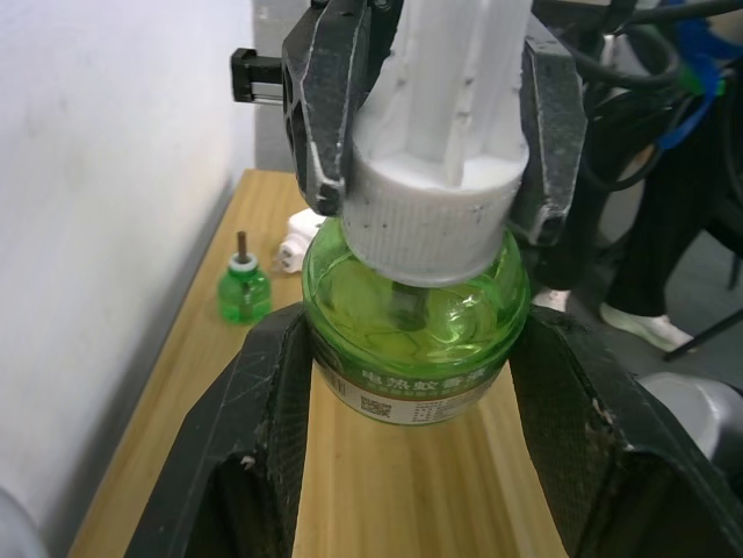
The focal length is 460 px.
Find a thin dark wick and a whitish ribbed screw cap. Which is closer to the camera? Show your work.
Thin dark wick: pixel (245, 292), depth: about 34.8 cm
Whitish ribbed screw cap: pixel (435, 227), depth: about 5.9 cm
Depths: 5.9 < 34.8
Closer: whitish ribbed screw cap
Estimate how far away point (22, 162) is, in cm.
21.7
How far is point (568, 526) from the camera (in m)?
0.069
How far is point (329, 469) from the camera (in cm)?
28.4
